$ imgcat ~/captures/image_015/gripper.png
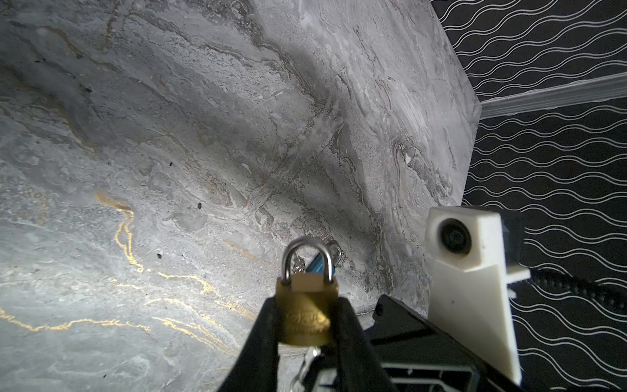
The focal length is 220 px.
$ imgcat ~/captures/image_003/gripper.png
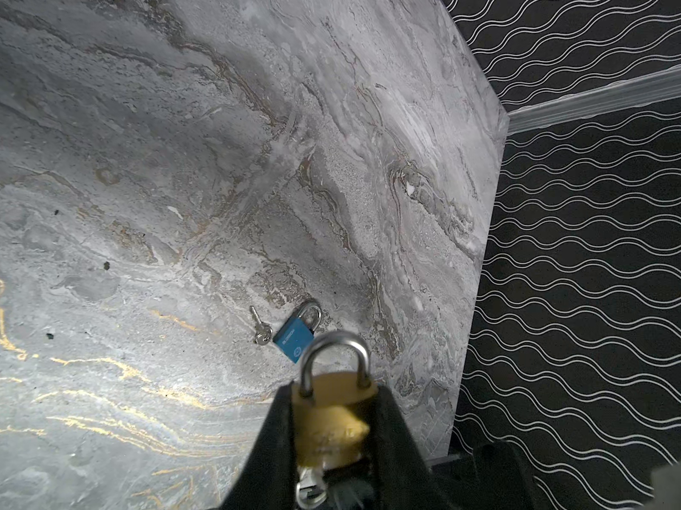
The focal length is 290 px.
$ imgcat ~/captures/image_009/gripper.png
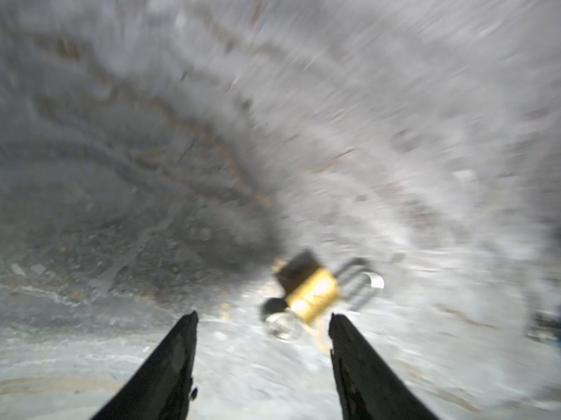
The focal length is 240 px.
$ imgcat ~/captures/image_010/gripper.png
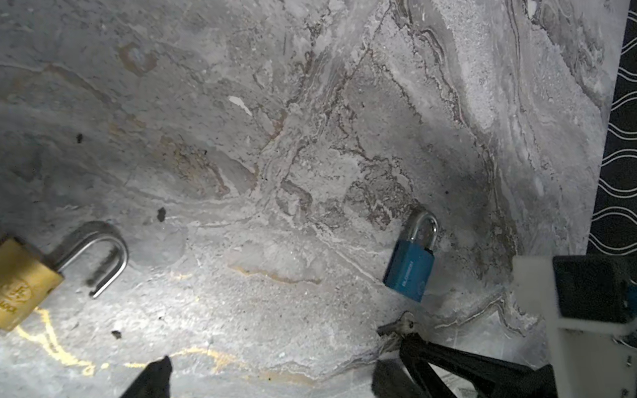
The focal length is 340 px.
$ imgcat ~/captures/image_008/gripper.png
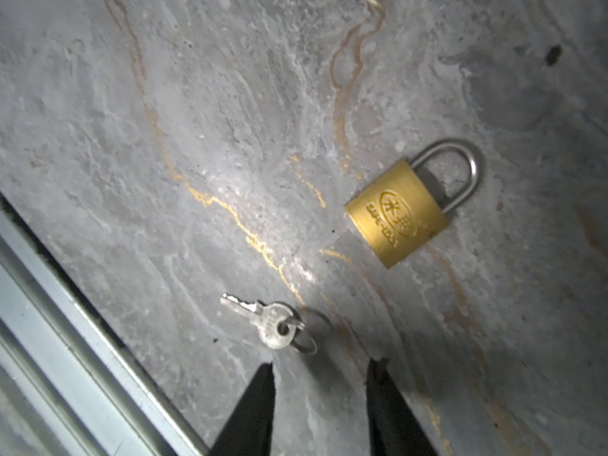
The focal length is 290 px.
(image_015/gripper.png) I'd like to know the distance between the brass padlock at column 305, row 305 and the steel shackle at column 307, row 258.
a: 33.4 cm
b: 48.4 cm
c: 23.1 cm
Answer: c
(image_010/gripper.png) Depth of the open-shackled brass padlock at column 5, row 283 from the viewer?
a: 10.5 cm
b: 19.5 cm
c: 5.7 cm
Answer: a
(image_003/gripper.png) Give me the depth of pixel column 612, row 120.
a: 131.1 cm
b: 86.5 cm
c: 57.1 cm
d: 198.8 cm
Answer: c
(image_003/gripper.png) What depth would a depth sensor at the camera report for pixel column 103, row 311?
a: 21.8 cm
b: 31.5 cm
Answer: a
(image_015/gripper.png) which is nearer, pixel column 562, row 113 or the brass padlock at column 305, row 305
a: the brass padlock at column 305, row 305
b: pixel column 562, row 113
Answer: a
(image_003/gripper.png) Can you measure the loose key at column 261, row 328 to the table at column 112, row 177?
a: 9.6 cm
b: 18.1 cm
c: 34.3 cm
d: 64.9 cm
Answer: b
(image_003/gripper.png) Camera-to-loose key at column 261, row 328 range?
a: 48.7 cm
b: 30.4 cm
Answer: b
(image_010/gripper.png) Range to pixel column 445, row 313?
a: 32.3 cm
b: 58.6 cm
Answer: a
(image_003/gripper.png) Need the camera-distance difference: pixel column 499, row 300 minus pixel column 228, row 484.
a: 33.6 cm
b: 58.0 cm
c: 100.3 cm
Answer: a
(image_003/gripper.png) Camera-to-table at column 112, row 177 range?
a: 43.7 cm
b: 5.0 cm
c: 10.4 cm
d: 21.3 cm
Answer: d
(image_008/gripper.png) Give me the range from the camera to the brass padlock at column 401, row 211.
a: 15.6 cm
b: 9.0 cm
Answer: b
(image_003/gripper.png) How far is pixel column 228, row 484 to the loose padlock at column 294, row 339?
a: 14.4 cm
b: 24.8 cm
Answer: a
